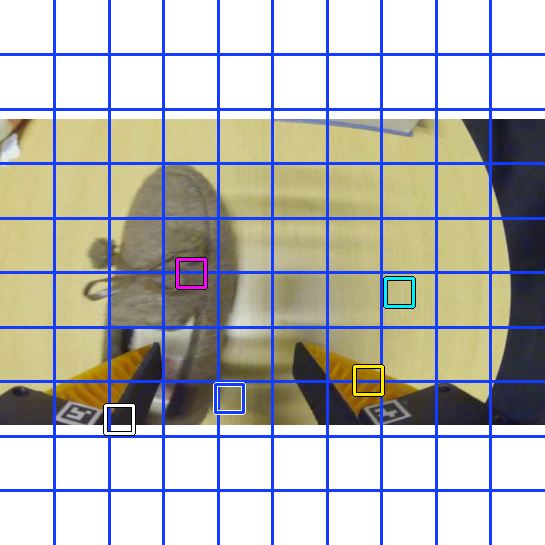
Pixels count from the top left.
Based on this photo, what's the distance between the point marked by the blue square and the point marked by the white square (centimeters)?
Approximately 13.6 cm.
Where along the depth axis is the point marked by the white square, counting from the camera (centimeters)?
7.2 cm or so.
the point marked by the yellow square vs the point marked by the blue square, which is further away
The point marked by the blue square is more distant.
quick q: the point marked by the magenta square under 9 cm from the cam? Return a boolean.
false
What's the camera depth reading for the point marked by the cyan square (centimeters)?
About 21.3 cm from the camera.
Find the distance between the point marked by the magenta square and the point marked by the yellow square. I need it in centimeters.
approx 11.7 cm
